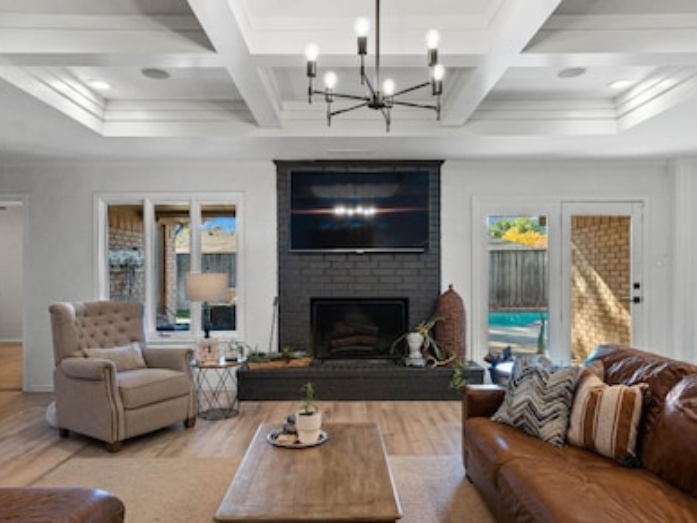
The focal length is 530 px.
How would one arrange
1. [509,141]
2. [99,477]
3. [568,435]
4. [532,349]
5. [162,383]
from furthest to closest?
[532,349], [509,141], [162,383], [99,477], [568,435]

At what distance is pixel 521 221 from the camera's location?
5.69 m

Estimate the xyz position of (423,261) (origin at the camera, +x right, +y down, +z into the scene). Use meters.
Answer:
(0.79, 0.01, 5.59)

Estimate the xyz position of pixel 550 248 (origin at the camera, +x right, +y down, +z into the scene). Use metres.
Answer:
(2.17, -0.13, 5.68)

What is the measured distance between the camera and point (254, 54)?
3001mm

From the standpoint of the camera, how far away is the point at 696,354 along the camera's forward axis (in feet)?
17.9

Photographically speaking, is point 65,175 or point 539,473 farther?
point 65,175

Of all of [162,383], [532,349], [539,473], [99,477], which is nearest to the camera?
[539,473]

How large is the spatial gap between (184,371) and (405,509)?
7.26 ft

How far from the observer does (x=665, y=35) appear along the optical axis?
2925 millimetres

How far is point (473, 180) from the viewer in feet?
18.5

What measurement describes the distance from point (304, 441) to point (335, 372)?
8.32 ft

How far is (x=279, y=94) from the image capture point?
14.0 ft

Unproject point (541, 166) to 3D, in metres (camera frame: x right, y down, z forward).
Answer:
(2.05, -1.00, 5.64)

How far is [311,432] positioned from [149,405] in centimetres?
179

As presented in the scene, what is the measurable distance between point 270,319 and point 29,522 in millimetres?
4006

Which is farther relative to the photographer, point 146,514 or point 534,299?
point 534,299

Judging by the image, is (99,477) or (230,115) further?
(230,115)

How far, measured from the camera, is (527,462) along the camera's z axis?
2208 mm

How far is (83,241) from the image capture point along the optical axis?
18.1 feet

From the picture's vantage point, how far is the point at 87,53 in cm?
289

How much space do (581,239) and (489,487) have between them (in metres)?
3.96

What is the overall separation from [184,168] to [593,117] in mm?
3947
